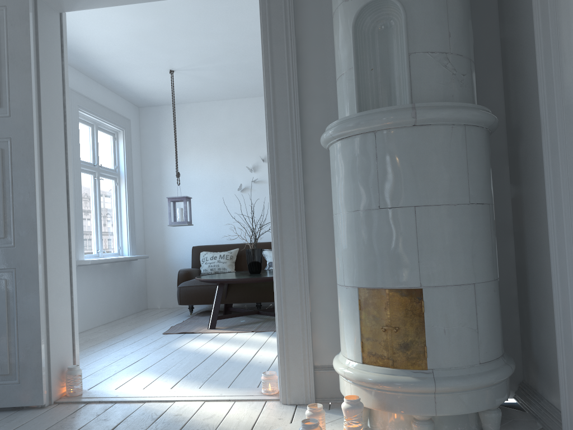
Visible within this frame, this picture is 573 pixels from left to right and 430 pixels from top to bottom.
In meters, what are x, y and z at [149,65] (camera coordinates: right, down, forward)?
(-1.48, -1.72, 5.37)

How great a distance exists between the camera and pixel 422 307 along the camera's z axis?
6.28 feet

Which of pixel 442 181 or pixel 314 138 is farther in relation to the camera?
pixel 314 138

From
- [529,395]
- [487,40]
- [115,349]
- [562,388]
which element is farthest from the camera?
[115,349]

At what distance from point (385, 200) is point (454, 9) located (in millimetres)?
849

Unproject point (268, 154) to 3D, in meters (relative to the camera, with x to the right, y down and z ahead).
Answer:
(-0.09, -0.37, 2.60)

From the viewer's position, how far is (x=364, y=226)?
2.03 metres

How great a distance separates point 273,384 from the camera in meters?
2.69

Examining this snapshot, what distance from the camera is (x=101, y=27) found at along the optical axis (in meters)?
4.39

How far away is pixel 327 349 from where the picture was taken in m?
2.58

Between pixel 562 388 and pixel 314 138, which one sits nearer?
pixel 562 388

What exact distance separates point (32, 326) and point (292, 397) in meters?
1.46

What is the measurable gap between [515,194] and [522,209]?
0.38ft

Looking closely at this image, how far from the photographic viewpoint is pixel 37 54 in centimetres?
283

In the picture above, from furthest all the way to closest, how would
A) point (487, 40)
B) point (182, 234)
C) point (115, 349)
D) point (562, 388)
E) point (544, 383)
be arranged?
point (182, 234) > point (115, 349) > point (487, 40) > point (544, 383) > point (562, 388)

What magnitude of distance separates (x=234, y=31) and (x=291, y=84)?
2360mm

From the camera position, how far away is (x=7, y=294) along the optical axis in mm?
2709

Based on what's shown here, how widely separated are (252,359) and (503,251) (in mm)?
1911

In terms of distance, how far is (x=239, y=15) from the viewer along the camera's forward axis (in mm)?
4308

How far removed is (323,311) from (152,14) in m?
3.05

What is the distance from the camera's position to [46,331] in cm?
277

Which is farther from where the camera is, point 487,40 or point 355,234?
point 487,40

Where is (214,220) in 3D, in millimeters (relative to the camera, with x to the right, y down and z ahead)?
(-990, -52, 6776)
